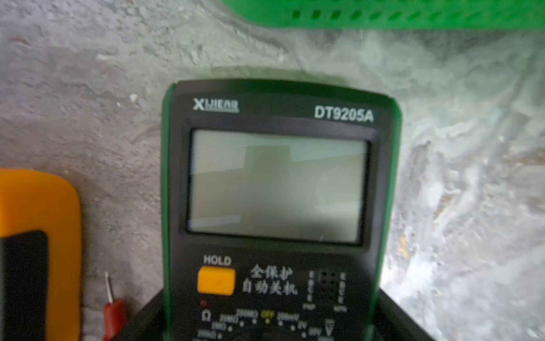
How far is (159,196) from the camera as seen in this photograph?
9.2cm

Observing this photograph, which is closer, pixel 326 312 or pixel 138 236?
pixel 326 312

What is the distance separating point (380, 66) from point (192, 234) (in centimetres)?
10.6

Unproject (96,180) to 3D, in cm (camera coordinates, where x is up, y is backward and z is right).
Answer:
(-0.4, -9.0, -8.3)

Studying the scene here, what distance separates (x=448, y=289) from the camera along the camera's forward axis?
0.10m

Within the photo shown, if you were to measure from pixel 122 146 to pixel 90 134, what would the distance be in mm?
15

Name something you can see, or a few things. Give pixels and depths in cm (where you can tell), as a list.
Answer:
- green multimeter [276,183]
- yellow button [216,282]: 6.6 cm
- tabletop [81,101]: 8.9 cm

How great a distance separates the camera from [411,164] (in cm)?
9.7

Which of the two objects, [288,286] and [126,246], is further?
[126,246]

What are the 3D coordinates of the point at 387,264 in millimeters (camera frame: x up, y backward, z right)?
(-43, -98, 57)

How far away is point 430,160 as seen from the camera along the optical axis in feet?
0.32

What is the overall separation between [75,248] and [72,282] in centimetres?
1.5

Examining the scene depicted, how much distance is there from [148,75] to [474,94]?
15.4 centimetres

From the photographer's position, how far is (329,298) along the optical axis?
2.68 inches

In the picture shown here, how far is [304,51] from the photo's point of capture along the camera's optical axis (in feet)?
0.30

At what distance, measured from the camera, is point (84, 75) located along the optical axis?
89 mm

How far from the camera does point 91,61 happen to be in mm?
88
